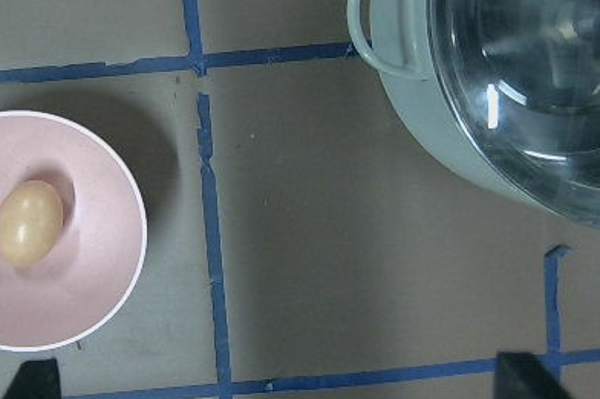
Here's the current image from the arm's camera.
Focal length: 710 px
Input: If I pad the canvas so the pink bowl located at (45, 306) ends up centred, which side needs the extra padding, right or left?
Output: Left
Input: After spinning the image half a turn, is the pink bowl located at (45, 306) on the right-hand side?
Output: Yes
